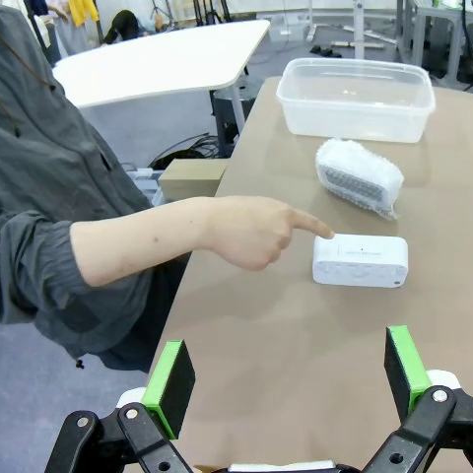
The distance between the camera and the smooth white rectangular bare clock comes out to 18.9 inches.
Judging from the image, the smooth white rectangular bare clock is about 5.2 inches long.
